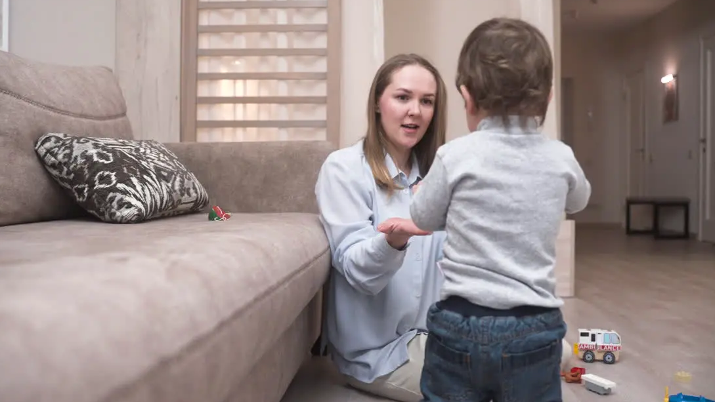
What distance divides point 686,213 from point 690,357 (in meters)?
5.83

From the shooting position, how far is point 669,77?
792 cm

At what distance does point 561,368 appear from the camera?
6.45ft

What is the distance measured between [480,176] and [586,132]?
9340 millimetres

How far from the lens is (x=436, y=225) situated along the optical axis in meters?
1.12

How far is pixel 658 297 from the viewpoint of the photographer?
3.42 meters

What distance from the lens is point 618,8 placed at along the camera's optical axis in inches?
317

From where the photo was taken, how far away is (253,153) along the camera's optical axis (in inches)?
87.2

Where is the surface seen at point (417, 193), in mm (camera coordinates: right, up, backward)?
(105, 13, -1118)

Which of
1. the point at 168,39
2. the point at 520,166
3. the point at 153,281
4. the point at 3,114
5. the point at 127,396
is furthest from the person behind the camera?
the point at 168,39

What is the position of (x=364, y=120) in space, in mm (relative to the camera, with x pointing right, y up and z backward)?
(31, 388, -3101)

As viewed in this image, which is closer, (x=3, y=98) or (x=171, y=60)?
(x=3, y=98)

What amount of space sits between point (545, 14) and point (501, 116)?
8.41 feet

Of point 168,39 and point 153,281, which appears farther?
point 168,39

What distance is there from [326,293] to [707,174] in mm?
6362

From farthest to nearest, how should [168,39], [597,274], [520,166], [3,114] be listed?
[597,274] → [168,39] → [3,114] → [520,166]

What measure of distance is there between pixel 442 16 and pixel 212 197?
2.35 metres

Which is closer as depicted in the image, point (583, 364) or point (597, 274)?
point (583, 364)

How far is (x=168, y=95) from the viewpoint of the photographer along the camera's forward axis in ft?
10.3

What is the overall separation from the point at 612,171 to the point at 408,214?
8705mm

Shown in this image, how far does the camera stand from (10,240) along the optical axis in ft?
3.34

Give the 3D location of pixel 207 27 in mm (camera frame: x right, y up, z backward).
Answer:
(-751, 865, -3213)

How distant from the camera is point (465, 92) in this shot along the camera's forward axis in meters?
1.10
